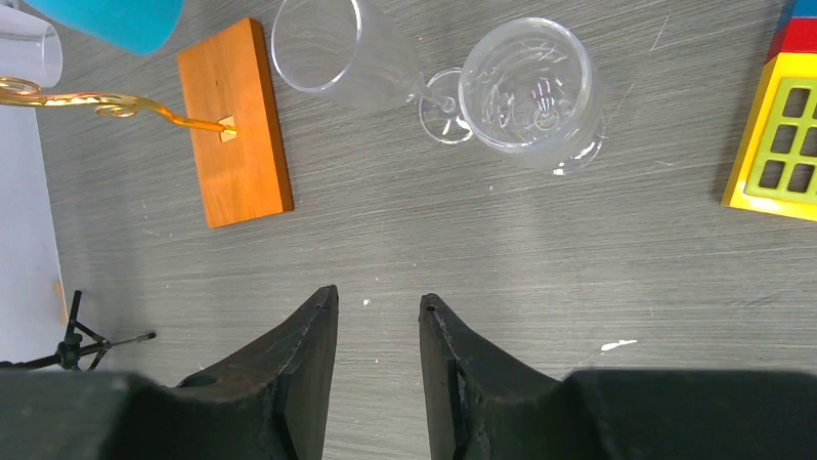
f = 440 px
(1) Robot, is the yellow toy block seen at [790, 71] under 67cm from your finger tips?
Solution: yes
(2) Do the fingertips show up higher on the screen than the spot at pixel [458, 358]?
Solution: yes
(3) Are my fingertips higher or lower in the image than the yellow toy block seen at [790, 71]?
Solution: lower
